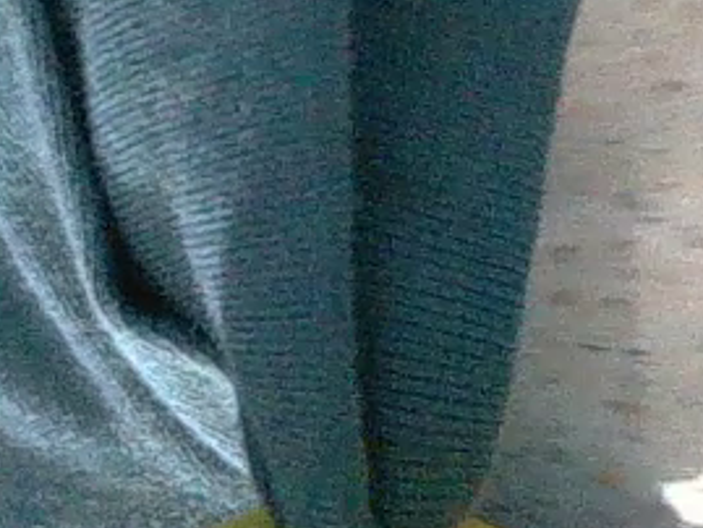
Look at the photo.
**Depth to point <113, 126>, please.**
0.108 m

**Depth to point <58, 233>, please.**
0.122 m

**Depth to point <607, 139>, please.**
0.119 m

**Depth to point <254, 312>, please.**
0.094 m

